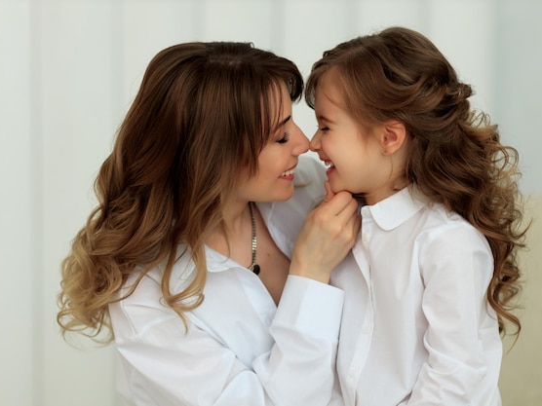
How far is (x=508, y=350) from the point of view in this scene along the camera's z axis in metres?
1.77

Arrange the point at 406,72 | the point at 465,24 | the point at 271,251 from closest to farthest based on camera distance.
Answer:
the point at 406,72
the point at 271,251
the point at 465,24

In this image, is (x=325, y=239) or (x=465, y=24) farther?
(x=465, y=24)

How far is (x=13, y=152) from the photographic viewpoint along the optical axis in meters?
2.06

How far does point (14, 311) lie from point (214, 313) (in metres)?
0.87

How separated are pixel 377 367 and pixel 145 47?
108cm

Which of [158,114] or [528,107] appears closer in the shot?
[158,114]

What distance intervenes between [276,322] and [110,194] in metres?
0.39

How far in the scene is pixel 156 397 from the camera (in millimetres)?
1485

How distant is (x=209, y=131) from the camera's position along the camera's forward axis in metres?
1.37

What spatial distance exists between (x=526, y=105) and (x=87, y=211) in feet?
3.98

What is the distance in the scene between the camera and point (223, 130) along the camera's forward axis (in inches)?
54.3

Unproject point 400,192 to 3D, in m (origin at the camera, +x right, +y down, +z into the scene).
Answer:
(0.23, -0.02, 1.42)

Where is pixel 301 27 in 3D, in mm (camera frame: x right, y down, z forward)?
(77, -441, 2035)

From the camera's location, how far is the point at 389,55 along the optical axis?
1.38 meters

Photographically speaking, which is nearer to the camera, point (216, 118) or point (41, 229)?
point (216, 118)

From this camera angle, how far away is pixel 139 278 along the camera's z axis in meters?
1.43

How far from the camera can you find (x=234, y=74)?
138 centimetres

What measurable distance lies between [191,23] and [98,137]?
14.8 inches

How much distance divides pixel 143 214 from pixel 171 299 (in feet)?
0.52

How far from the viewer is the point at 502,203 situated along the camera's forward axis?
1450mm

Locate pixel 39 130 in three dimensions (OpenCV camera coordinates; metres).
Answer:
(-0.60, -0.19, 2.11)

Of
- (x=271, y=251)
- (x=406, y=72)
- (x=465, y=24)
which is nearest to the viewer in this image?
(x=406, y=72)
